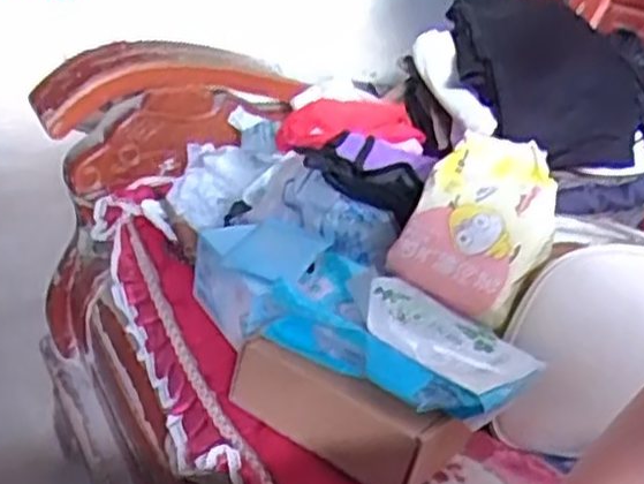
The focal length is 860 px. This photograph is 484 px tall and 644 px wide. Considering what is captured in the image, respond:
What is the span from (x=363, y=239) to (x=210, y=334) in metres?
0.182

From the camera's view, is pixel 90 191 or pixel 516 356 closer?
pixel 516 356

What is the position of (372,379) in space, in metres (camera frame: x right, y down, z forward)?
(0.040, 0.110, 0.682)

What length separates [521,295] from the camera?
0.804 m

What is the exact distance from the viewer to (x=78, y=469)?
120.5 cm

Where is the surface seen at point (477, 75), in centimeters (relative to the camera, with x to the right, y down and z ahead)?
(17.3, -18.5, 97.6)

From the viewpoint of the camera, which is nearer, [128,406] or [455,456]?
[455,456]

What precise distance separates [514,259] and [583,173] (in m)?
0.236

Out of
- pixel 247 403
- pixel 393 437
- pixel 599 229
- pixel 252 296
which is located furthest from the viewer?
pixel 599 229

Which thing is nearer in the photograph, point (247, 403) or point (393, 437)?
point (393, 437)

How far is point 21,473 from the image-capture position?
1.185 m

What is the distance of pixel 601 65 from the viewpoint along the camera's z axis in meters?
1.011

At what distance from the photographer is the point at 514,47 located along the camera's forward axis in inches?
40.85

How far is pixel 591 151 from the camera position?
0.932 meters

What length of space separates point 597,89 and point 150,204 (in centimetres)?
54.0

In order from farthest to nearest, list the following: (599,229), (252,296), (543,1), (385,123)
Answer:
(543,1), (385,123), (599,229), (252,296)

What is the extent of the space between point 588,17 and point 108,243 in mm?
686

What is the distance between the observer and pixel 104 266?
3.421ft

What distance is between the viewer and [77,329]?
3.653ft

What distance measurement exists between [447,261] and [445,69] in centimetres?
33.7

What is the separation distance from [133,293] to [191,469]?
257mm

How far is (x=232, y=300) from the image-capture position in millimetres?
810

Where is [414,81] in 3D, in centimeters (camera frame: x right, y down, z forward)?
(11.9, -20.6, 112.7)
